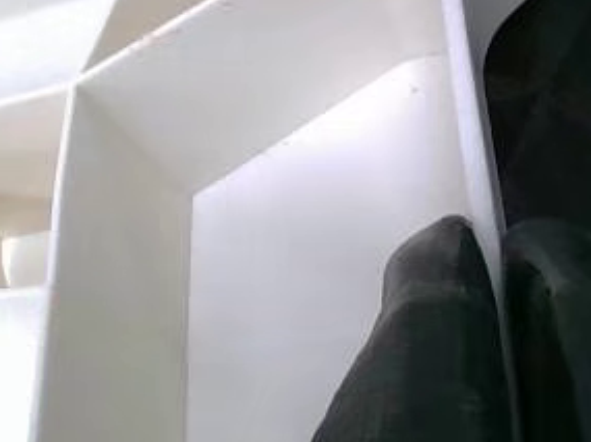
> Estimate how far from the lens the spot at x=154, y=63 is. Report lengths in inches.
5.5 in
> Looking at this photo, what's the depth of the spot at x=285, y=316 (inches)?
5.4 in
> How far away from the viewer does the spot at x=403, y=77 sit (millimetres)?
144 mm
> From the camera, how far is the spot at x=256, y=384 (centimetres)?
13.8 cm
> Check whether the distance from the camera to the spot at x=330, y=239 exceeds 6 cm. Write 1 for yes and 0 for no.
1
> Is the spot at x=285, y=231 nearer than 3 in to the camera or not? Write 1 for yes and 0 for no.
0
